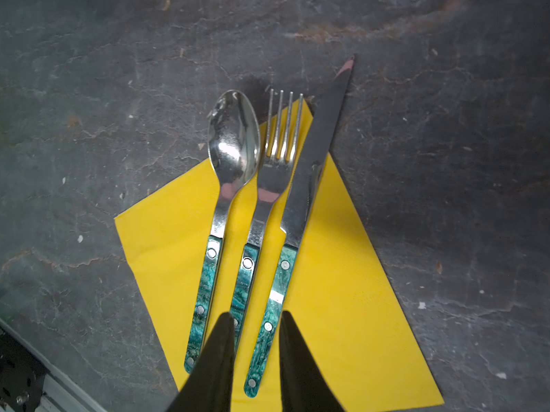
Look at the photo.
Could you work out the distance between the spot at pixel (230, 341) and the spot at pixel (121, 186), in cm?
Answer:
18.9 centimetres.
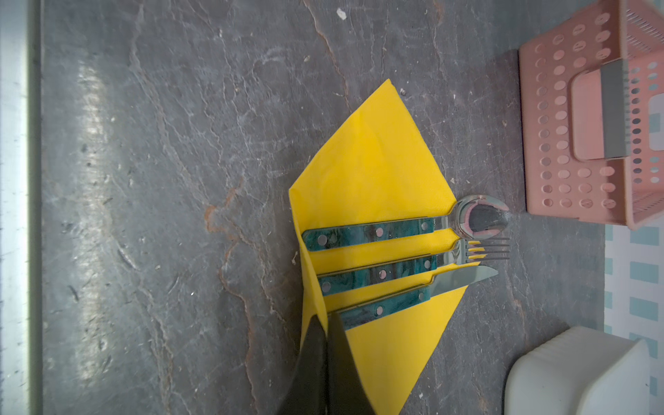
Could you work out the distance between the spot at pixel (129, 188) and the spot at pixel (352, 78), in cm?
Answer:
15.3 centimetres.
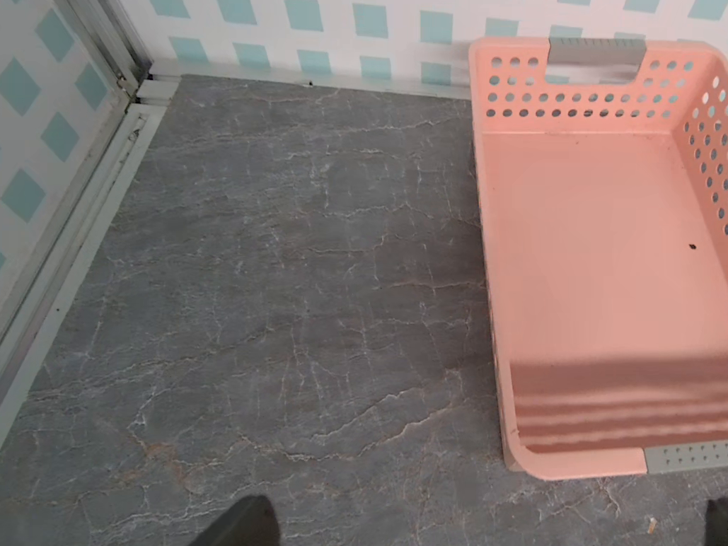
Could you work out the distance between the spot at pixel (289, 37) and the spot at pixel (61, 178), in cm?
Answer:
22.8 centimetres.
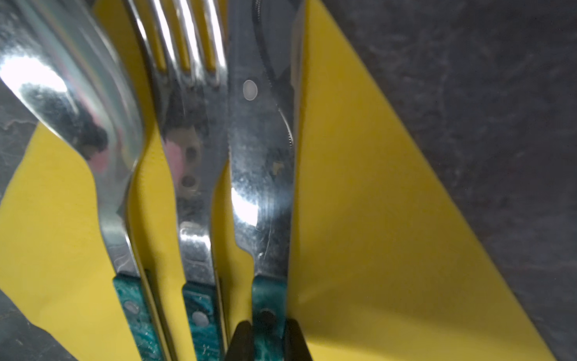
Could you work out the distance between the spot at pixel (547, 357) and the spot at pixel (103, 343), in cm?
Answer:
18.1 centimetres.
